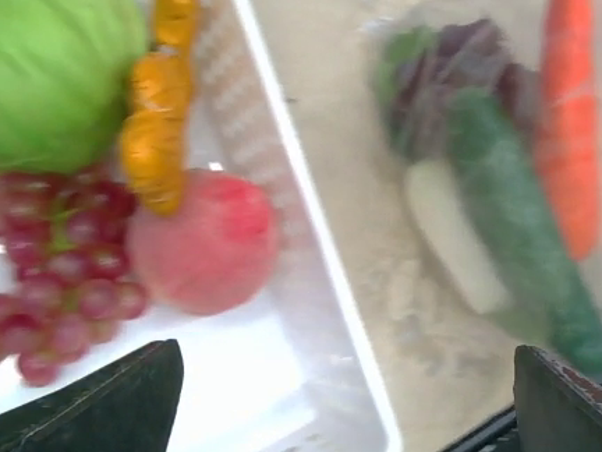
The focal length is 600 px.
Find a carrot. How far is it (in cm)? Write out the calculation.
Position in the image: (569, 101)
Endpoints: (542, 105), (597, 105)
Size in the image = 597 - 542 = 55 px
Actual size ≈ 2.9 cm
Distance = focal length * actual size / size in the image = 600 * 2.9 / 55 = 31.6 cm
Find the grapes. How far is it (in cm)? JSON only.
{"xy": [42, 296], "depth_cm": 26.7}
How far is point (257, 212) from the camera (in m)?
0.285
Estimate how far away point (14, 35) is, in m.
0.217
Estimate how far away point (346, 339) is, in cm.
30.0
